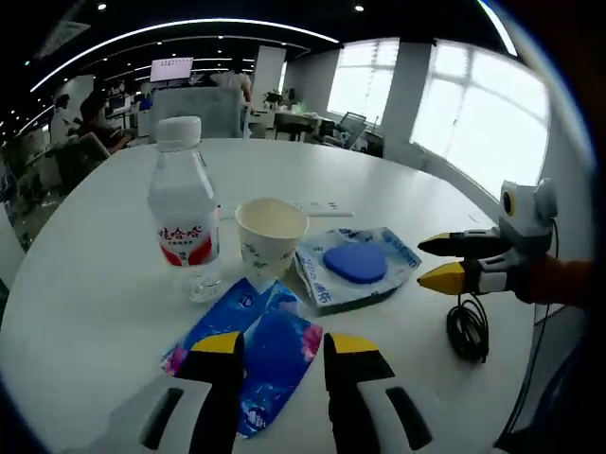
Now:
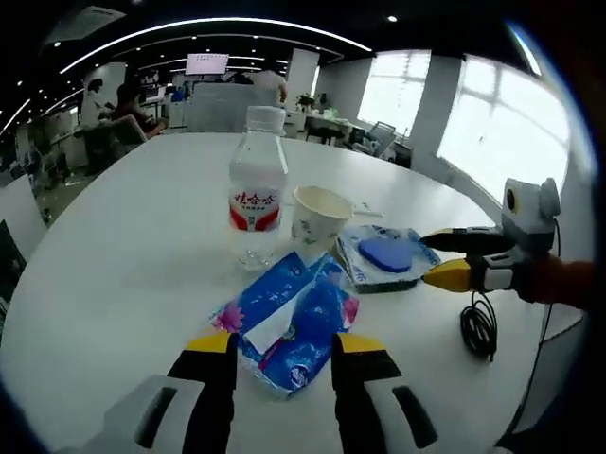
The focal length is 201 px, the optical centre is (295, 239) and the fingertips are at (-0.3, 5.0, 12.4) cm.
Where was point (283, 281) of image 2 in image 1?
[231, 316]
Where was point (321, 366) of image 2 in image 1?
[283, 404]
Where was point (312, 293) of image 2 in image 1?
[264, 328]
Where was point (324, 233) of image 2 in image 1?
[275, 254]
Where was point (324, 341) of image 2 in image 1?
[283, 379]
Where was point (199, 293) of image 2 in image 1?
[150, 332]
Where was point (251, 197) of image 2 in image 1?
[174, 231]
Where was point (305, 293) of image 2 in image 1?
[255, 329]
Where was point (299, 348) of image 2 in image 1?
[255, 389]
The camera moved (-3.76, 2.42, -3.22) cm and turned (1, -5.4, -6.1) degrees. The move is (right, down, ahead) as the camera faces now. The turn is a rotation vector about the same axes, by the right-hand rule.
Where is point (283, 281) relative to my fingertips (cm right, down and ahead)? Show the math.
Match in image 1: (231, 316)
Lens distortion: too large to triangulate
Depth by eye: about 19.0 cm
Right of the camera = (x - centre x) * depth / focal length = (283 - 295) * 19.0 / 201 = -1.1 cm
Down from the camera = (y - centre y) * depth / focal length = (281 - 239) * 19.0 / 201 = 4.0 cm
From the fingertips = (right, down, depth) - fingertips = (-1.1, 4.0, 19.0) - (-0.3, 5.0, 12.4) = (-0.8, -1.0, 6.6) cm
Would closing now pinch that exact spot? no
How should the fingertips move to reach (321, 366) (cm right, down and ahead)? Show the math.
Match in image 1: (283, 404)
Lens distortion: too large to triangulate
Depth by eye: about 15.5 cm
Right of the camera: about 2.3 cm
Down from the camera: about 11.5 cm
From the fingertips = (right, down, depth) - fingertips = (2.3, 11.5, 15.5) - (-0.3, 5.0, 12.4) = (2.6, 6.5, 3.1) cm
Would closing now pinch that exact spot? no
